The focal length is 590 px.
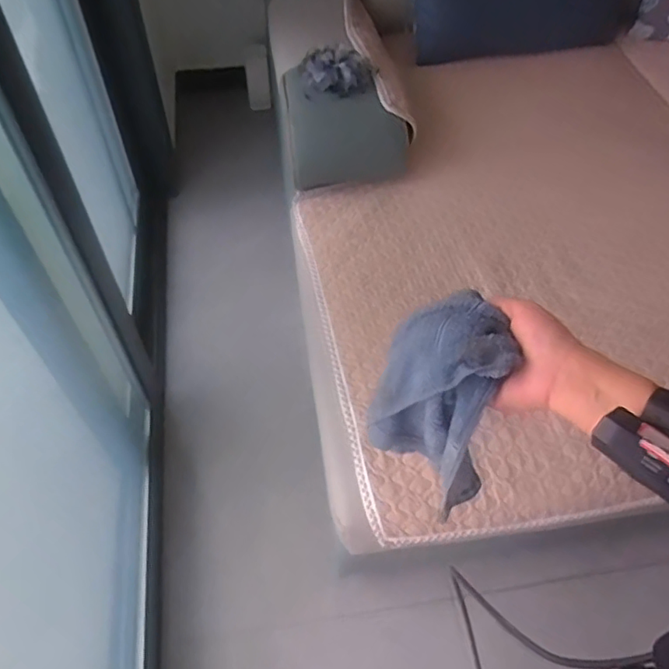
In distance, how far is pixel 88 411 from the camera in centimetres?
110.4

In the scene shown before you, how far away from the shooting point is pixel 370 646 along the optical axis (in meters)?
1.217

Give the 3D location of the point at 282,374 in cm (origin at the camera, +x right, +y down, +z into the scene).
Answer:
(-13.3, 10.3, 152.4)

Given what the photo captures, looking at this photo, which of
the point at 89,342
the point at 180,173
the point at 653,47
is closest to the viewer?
the point at 89,342

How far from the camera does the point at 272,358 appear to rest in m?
1.538

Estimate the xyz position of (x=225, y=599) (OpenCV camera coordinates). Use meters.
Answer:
(-0.232, 0.565, 1.264)

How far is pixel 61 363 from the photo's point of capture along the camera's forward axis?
996mm

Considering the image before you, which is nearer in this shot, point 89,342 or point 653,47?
point 89,342

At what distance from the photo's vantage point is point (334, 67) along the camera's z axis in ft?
4.341

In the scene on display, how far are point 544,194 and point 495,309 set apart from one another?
3.061 ft

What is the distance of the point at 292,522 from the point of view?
1349 mm

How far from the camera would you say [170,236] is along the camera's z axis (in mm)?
1929

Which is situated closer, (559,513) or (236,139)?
(559,513)

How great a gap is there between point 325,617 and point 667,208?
1.142m

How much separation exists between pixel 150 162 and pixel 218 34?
63.8 centimetres

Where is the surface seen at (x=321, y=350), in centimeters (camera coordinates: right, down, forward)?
(-2.4, 3.0, 110.6)

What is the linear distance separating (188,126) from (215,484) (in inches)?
56.71

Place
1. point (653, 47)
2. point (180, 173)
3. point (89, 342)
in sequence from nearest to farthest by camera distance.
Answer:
point (89, 342) < point (653, 47) < point (180, 173)

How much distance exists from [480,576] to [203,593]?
600mm

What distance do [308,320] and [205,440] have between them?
0.488 meters

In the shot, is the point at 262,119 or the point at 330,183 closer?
the point at 330,183

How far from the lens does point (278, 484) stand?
1.397 m

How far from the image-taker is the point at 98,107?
1480mm
